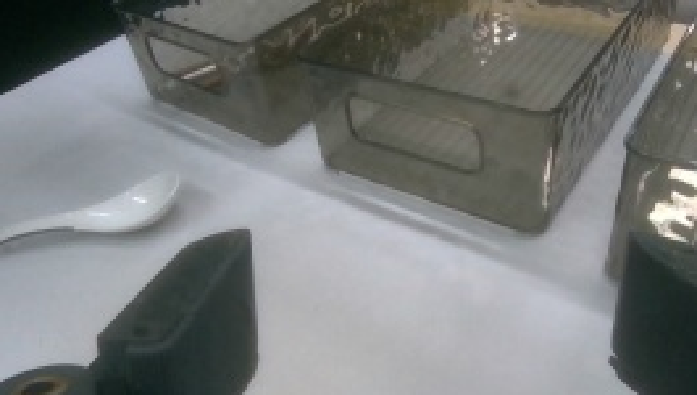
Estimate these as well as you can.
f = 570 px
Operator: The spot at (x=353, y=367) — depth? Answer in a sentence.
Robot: It's about 256 mm away.
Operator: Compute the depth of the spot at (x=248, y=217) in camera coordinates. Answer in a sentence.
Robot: It's roughly 347 mm from the lens.
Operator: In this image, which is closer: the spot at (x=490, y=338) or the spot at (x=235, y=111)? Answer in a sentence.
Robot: It looks like the spot at (x=490, y=338) is nearer.
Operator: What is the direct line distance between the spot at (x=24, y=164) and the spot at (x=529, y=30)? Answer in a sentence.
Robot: They're about 408 mm apart.
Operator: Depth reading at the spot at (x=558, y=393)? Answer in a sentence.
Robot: Its depth is about 230 mm.
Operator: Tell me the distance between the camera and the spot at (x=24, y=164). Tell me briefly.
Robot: Maybe 432 mm.
